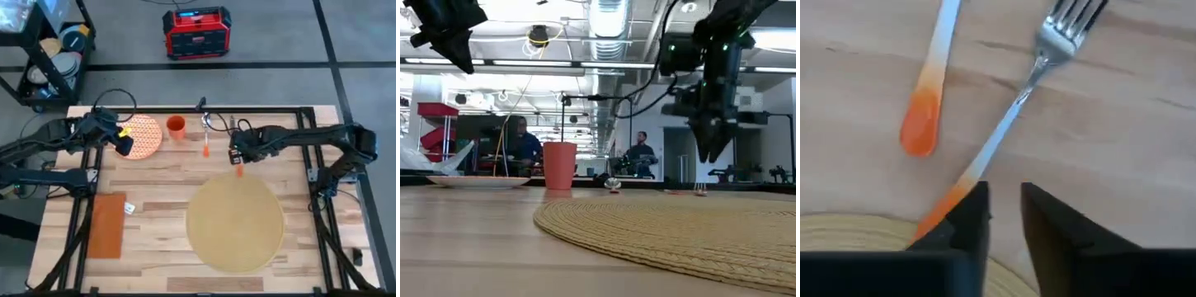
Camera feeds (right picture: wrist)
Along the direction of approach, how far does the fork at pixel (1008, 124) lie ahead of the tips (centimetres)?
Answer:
About 6.5 centimeters
